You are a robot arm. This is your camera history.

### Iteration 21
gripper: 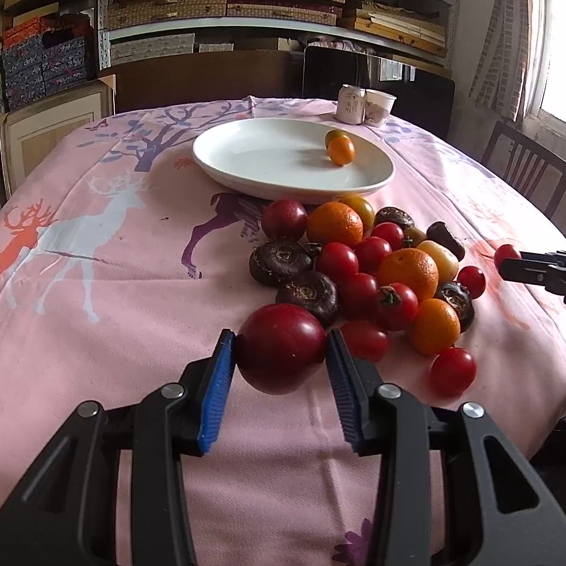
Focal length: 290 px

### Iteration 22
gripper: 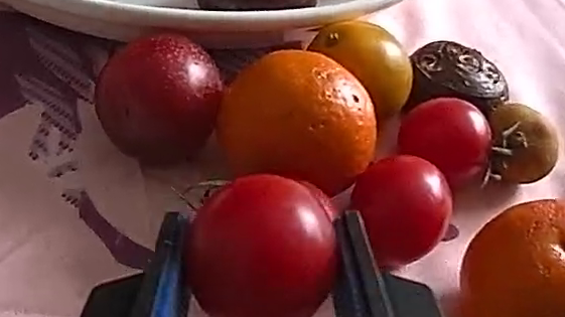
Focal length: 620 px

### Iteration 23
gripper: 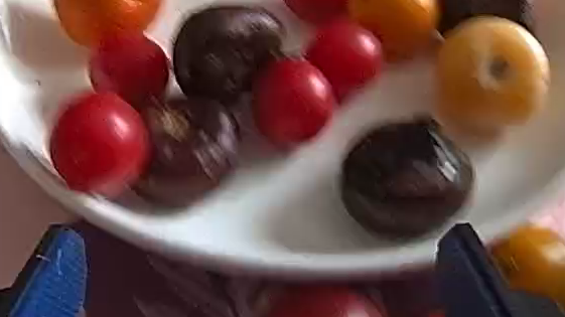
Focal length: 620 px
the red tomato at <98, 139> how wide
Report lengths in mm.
The span of the red tomato at <98, 139> from edge to edge is 29 millimetres.
